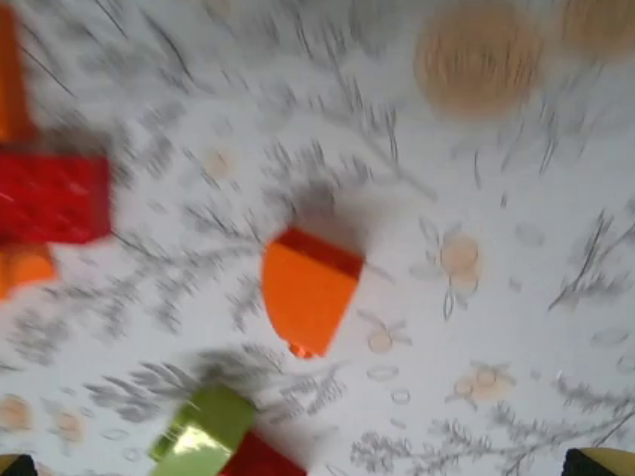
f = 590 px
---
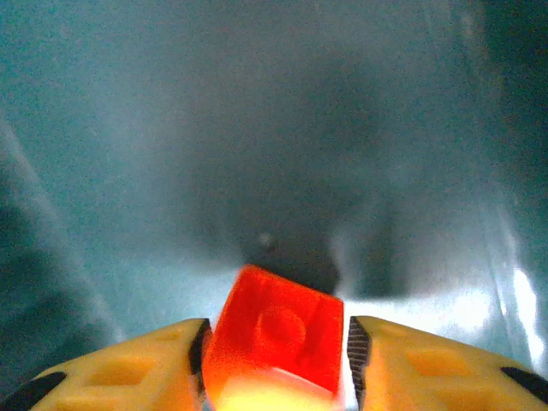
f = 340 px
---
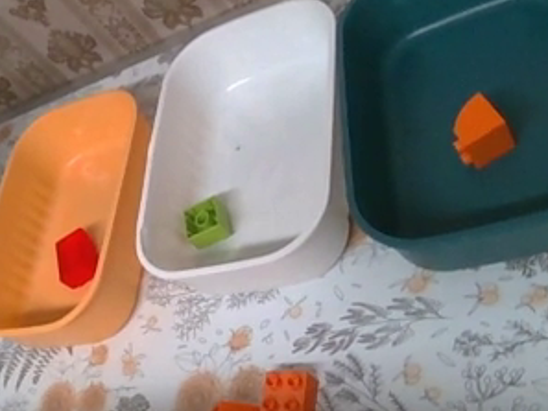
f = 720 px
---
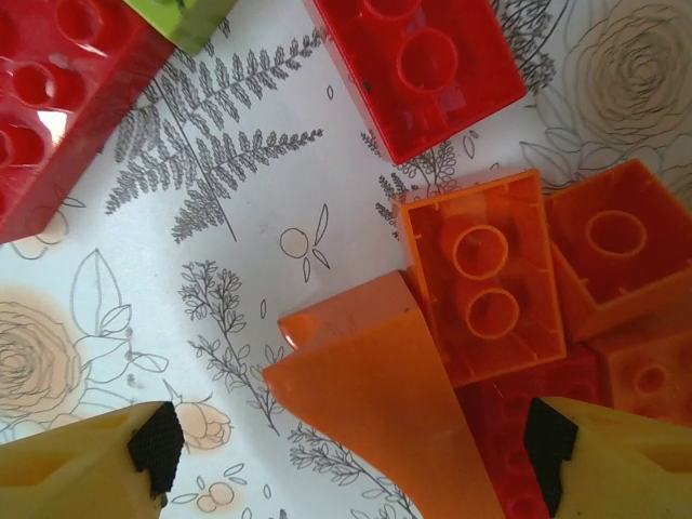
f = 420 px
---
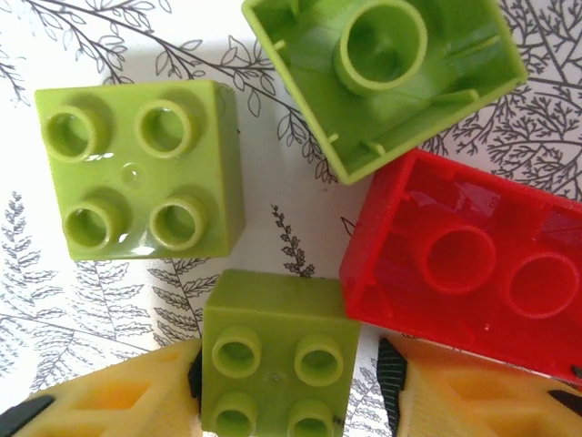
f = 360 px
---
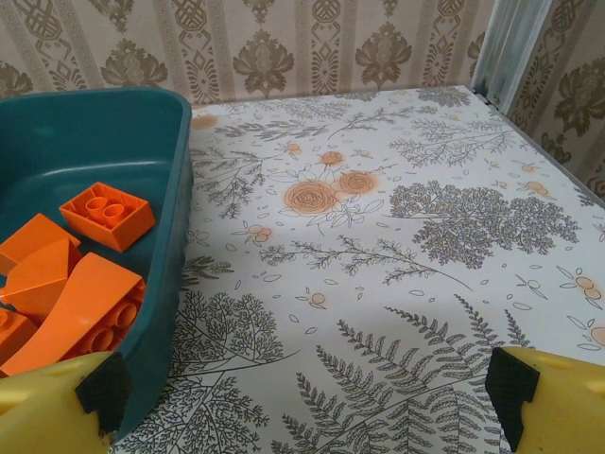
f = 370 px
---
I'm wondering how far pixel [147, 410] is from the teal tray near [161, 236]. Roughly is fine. They're about 0.08 m apart.
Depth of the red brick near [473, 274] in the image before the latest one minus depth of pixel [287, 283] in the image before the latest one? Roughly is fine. -0.02 m, approximately.
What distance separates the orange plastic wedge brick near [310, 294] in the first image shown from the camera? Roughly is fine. Roughly 0.18 m.
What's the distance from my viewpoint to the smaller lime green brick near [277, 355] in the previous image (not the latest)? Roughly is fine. Its depth is about 0.07 m.
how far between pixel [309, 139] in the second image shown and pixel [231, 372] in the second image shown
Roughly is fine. That's roughly 0.06 m.
